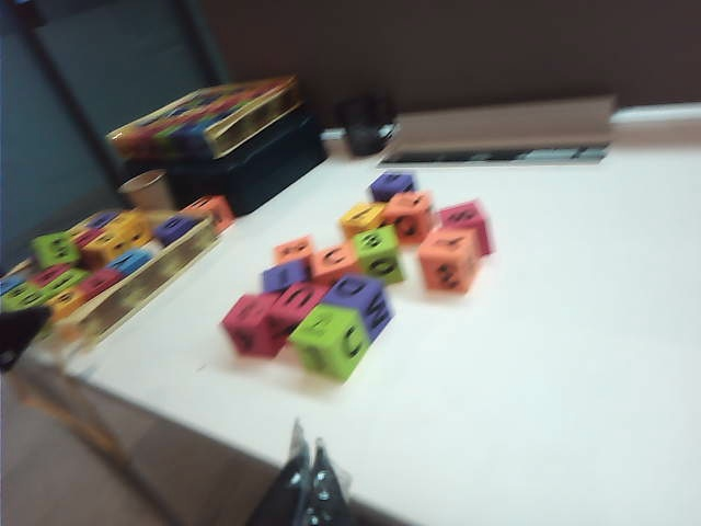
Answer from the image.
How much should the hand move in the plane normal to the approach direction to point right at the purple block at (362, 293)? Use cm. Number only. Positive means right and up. (1, -21)
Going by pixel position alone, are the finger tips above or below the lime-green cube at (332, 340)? below
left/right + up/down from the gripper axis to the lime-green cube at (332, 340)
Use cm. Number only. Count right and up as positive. (-2, -22)
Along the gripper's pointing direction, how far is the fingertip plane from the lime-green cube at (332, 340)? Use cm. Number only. 29
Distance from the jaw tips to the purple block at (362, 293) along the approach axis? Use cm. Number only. 35
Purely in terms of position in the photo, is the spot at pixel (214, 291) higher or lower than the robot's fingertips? higher
